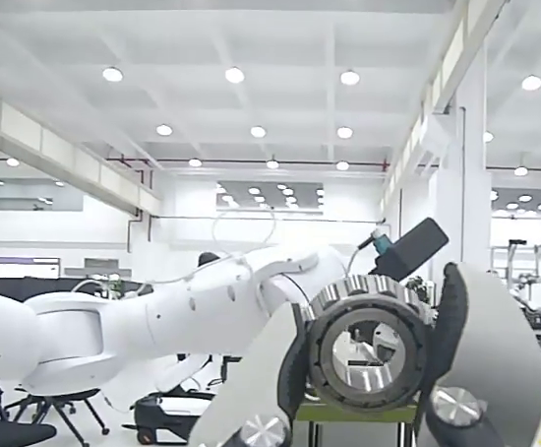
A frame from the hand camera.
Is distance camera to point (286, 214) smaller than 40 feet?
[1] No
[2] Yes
2
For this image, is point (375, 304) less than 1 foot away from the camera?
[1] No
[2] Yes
2
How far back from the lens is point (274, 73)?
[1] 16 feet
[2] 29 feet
1
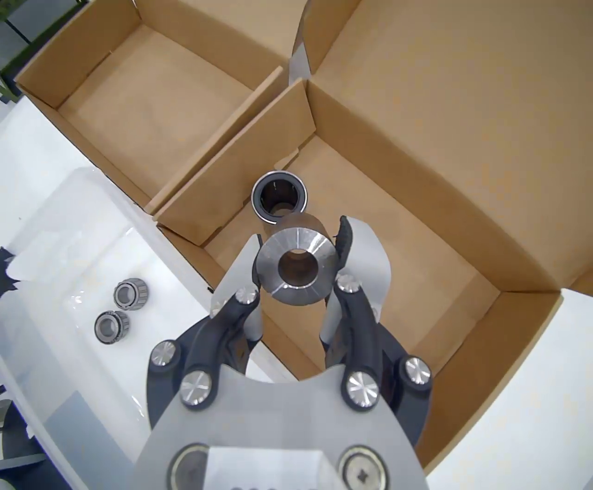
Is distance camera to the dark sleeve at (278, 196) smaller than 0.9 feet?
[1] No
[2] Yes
2
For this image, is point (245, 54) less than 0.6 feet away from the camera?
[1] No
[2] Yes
1
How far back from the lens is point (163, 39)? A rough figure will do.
1 foot
